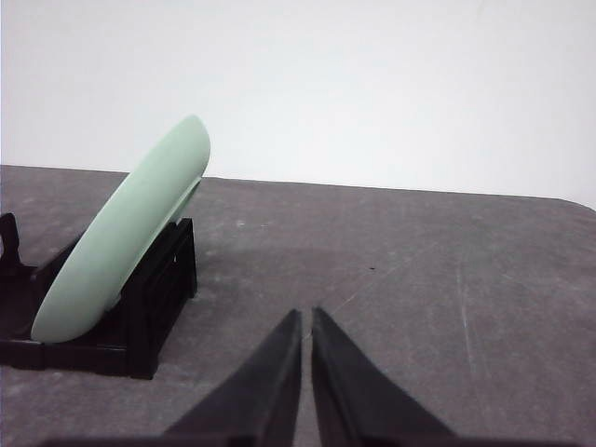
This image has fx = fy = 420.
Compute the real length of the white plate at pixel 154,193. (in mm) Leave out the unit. 174
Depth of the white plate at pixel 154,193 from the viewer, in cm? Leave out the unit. 25.1
